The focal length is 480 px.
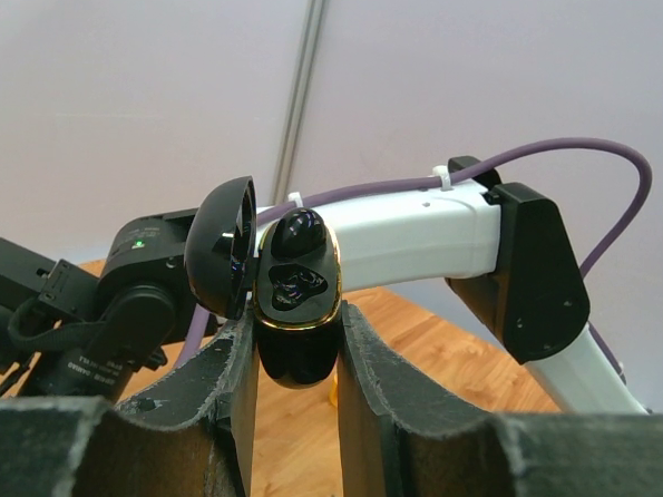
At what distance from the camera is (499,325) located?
12.56 inches

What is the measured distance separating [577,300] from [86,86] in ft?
2.24

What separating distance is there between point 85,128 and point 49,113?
0.06m

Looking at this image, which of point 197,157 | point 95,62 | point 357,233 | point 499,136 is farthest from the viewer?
point 197,157

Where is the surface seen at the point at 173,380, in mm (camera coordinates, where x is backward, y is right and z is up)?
(-85, -29, -24)

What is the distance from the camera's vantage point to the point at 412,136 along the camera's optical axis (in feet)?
2.96

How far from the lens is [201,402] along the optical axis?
7.7 centimetres

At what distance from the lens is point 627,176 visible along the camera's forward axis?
72.0cm

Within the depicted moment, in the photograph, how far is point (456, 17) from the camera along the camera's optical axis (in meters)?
0.82

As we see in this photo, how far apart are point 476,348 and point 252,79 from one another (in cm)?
63.9

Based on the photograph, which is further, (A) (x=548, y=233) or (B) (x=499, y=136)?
(B) (x=499, y=136)

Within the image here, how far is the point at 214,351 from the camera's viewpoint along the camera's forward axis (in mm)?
100

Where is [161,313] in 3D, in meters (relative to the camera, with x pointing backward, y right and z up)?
(-0.255, -0.092, -0.035)

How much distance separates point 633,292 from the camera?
0.74 m

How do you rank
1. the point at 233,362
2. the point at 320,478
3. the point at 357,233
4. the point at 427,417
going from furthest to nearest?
1. the point at 320,478
2. the point at 357,233
3. the point at 233,362
4. the point at 427,417

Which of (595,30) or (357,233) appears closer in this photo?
(357,233)

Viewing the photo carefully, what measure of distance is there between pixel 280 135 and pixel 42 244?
52.8 cm

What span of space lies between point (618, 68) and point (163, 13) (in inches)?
26.54

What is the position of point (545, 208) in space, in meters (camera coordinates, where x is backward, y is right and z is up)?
(-0.284, 0.123, 0.023)

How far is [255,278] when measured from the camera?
0.411 feet

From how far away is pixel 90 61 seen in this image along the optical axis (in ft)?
2.20

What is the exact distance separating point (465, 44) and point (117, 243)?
2.371 feet

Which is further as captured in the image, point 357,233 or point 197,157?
point 197,157
